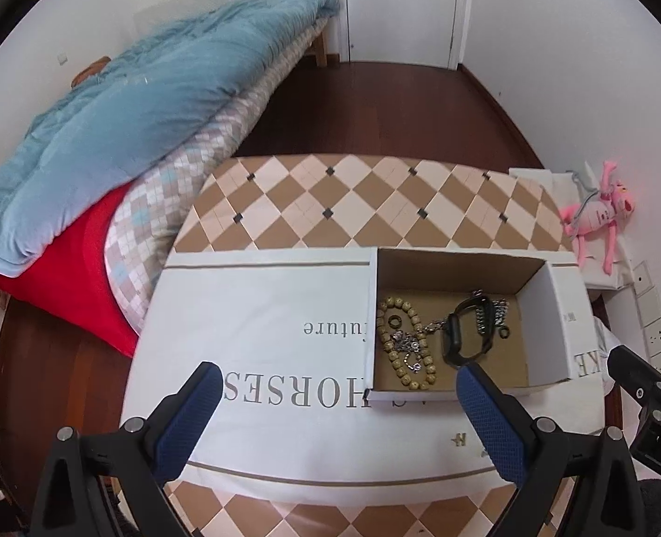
### Estimate how far the open cardboard box at <546, 327> lies from the diamond-patterned table at <359, 206> in the physical scene.
265 mm.

### The open cardboard box at <546, 327> or the diamond-patterned table at <359, 206>, farther from camera?
The diamond-patterned table.

### Distance from the blue quilt at <126, 118> to the white printed cloth at <261, 318>?
406 mm.

### I need to know: is the white printed cloth at <261, 318> over 500 mm from the camera? (yes/no)
No.

### depth check: the spot at <145, 333> beyond the blue quilt at <126, 118>? (yes/no)
No.

### Out of the spot at <269, 235> and the spot at <113, 420>, which one is the farther away?
The spot at <113, 420>.

### Based on this photo, what's the distance between the spot at <401, 214> and the spot at <457, 218>?
77 mm.

### Which is the closer of the two, the spot at <457, 218> or the spot at <155, 163>?
The spot at <457, 218>.

